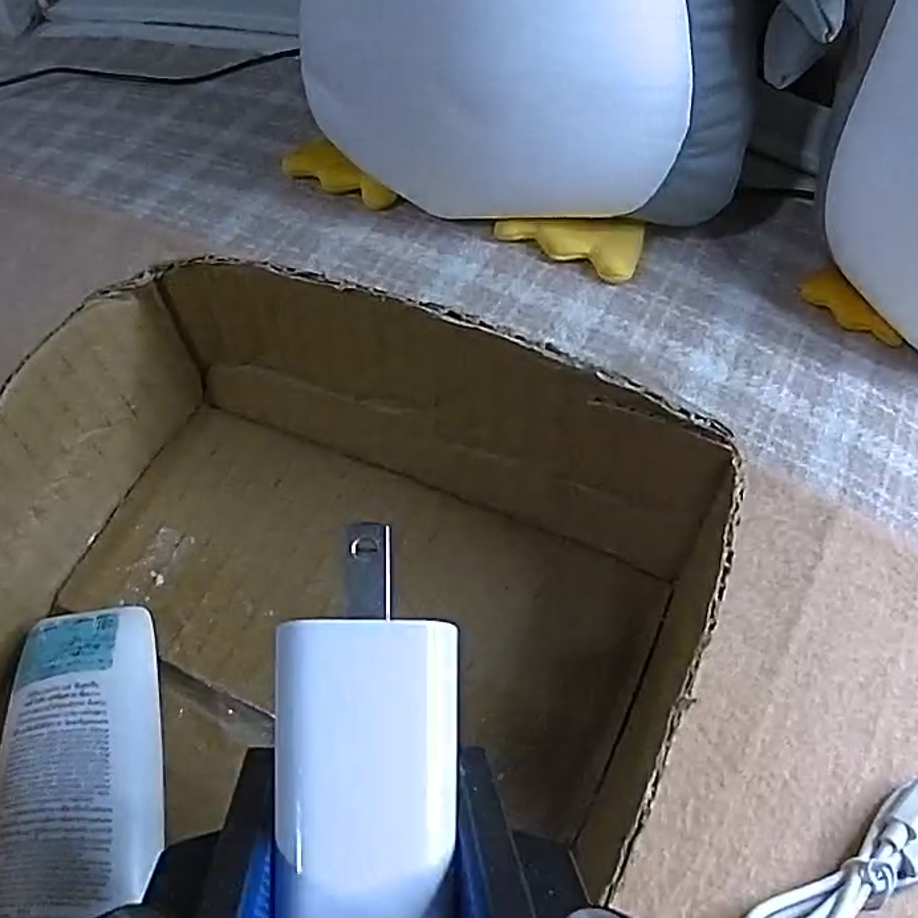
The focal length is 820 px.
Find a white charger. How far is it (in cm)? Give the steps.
Pixel: (362, 894)
Opposite edges: (274, 754), (455, 755)
Apparent size = √((455 − 274)² + (755 − 754)²) = 181 px
Physical size ≈ 2.2 cm
Distance = focal length × physical size ÷ apparent size = 820 × 2.2 ÷ 181 = 10.0 cm
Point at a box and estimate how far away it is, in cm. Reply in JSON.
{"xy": [178, 458], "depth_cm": 24.3}
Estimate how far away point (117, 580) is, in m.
0.224
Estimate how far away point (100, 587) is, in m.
0.223
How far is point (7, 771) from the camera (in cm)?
17.8
